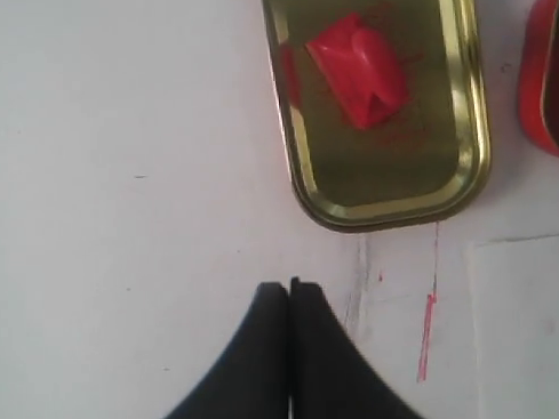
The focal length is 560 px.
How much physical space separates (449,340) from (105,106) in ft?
0.600

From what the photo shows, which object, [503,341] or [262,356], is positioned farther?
[503,341]

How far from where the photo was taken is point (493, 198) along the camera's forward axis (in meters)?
0.252

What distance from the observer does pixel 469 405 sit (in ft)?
0.876

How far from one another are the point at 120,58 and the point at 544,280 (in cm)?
21.1

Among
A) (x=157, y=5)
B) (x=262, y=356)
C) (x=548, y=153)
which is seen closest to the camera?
(x=262, y=356)

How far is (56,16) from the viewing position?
0.224m

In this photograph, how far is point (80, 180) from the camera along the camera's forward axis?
23.5 centimetres

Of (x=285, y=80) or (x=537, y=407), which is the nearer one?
(x=285, y=80)

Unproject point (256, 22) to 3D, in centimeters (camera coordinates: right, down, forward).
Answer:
(-1.0, -7.8, 23.1)

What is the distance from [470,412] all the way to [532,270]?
0.235 ft

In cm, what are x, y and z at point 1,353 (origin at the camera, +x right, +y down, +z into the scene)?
(-11.7, 6.0, 24.3)

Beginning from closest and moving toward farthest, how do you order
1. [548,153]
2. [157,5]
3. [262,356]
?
[262,356]
[157,5]
[548,153]

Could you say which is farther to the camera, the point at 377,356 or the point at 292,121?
the point at 377,356

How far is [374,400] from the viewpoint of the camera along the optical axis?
76 millimetres

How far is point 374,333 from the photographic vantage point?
257 mm

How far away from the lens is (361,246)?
0.820ft

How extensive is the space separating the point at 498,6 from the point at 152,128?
6.12 inches

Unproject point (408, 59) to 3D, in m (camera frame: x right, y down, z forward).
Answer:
(0.055, -0.064, 0.236)

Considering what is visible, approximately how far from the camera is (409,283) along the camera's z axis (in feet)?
0.836

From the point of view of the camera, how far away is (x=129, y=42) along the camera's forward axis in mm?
228

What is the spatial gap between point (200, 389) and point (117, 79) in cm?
17.9

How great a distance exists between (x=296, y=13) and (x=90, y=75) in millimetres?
88
